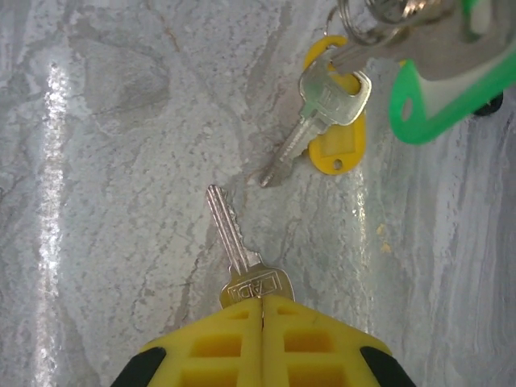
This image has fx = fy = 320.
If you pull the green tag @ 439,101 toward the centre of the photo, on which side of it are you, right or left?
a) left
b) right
a
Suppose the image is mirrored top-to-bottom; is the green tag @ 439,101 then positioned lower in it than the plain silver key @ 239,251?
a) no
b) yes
b
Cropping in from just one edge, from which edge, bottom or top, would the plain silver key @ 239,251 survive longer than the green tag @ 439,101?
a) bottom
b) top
b
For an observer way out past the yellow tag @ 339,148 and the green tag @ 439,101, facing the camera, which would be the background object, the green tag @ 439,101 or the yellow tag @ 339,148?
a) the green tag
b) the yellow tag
a
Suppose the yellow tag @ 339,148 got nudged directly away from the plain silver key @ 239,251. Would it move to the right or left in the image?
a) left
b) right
b
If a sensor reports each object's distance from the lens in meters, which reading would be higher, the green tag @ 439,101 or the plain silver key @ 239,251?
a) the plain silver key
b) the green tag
a
